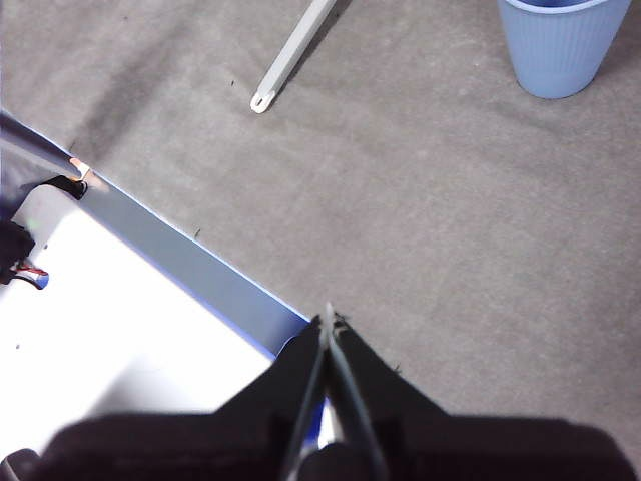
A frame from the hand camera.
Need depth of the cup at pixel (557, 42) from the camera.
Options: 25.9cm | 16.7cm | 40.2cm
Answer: 25.9cm
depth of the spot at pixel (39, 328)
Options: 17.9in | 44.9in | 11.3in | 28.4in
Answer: 17.9in
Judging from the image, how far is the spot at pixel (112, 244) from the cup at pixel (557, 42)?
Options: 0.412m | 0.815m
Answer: 0.412m
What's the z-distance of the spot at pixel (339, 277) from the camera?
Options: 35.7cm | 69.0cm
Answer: 35.7cm
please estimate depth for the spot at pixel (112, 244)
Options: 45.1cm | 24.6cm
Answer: 45.1cm
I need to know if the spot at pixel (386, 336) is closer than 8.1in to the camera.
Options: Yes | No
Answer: No
